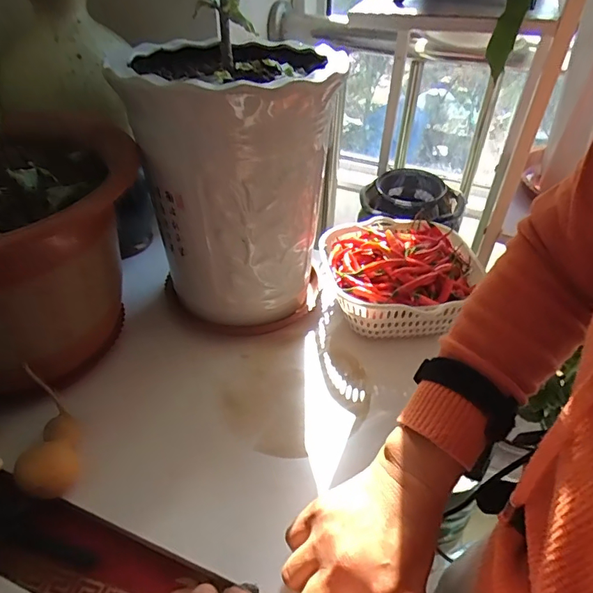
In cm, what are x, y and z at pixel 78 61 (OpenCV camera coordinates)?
(-25.0, -27.0, 53.5)

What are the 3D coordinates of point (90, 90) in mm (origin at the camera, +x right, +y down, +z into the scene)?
(-232, -232, 525)

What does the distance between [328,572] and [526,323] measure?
227mm

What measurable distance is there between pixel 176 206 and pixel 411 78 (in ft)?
1.597

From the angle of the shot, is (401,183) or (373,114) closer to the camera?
(401,183)

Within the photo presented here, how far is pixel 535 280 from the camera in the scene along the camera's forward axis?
1.137 ft

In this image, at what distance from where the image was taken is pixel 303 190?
50.4 centimetres

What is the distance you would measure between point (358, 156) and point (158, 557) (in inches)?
31.25

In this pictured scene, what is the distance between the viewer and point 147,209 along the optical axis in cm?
68.6

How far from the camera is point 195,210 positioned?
471 mm

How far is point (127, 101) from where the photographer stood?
0.422 meters

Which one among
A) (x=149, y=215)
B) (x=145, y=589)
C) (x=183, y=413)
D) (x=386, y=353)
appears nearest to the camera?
(x=145, y=589)

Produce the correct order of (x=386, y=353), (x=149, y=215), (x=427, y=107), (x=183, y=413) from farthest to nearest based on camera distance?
1. (x=427, y=107)
2. (x=149, y=215)
3. (x=386, y=353)
4. (x=183, y=413)

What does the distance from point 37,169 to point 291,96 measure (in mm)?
247

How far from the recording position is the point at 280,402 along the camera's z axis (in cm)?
50.9

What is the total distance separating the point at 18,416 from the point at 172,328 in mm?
187

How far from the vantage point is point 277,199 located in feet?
1.572

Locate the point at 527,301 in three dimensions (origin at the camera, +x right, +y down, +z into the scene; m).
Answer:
(0.172, 0.004, 0.347)

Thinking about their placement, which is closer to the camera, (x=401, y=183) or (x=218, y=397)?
(x=218, y=397)

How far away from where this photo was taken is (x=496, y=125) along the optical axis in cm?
77.5

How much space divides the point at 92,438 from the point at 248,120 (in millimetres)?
328

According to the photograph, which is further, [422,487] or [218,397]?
[218,397]

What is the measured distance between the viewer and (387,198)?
26.51 inches
